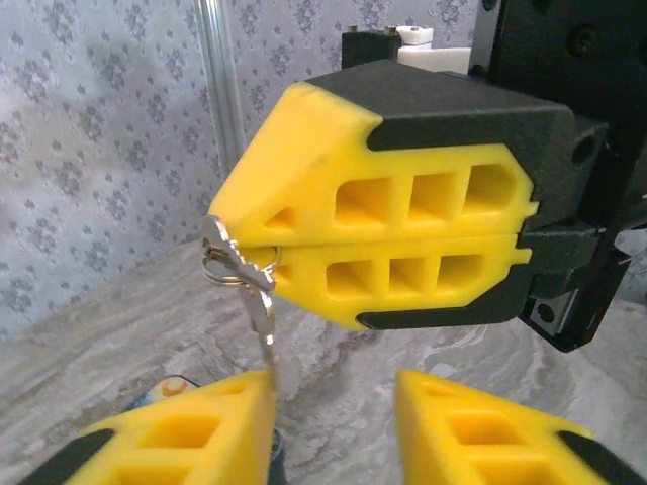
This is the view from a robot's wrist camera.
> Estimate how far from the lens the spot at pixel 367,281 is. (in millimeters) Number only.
88
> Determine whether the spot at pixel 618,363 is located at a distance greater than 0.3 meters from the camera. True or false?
true
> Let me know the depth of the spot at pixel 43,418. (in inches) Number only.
15.6
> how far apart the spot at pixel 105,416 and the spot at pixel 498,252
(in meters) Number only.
0.440
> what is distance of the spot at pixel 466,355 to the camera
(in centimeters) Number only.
44.7
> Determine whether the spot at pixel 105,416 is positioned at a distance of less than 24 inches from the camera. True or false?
true
